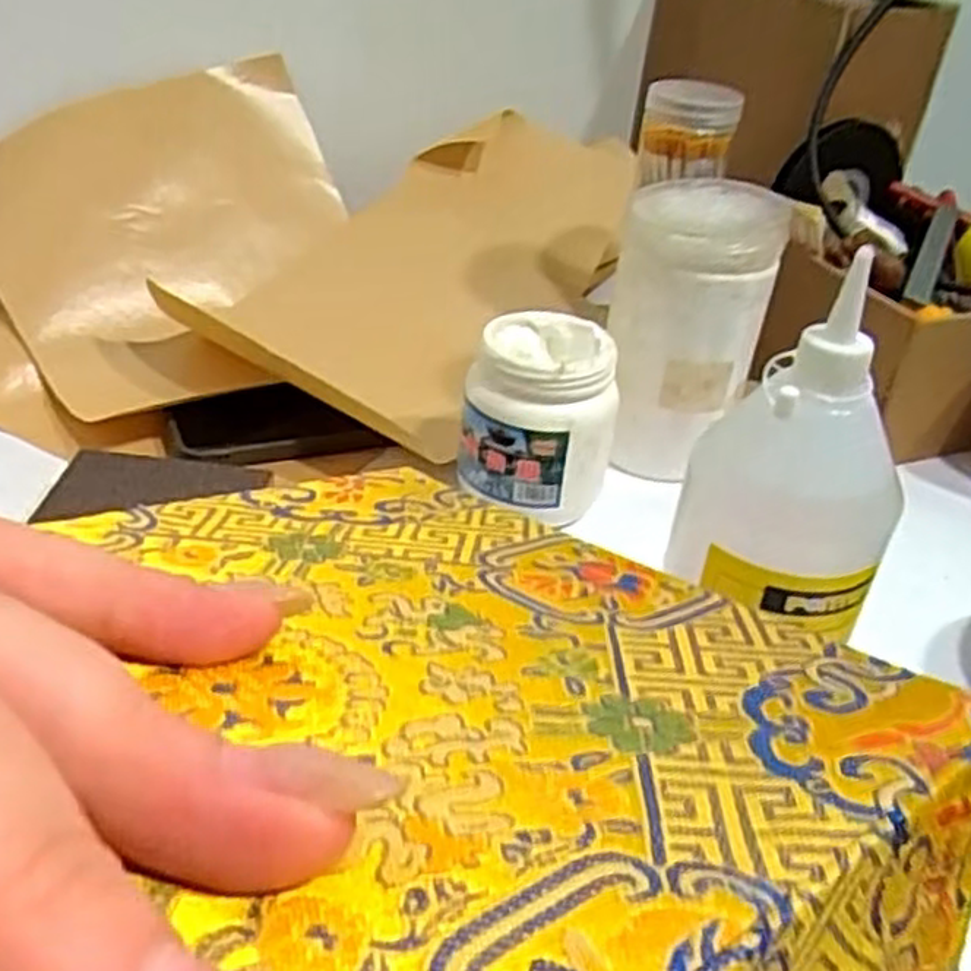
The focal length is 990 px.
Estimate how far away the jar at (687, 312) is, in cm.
54.6
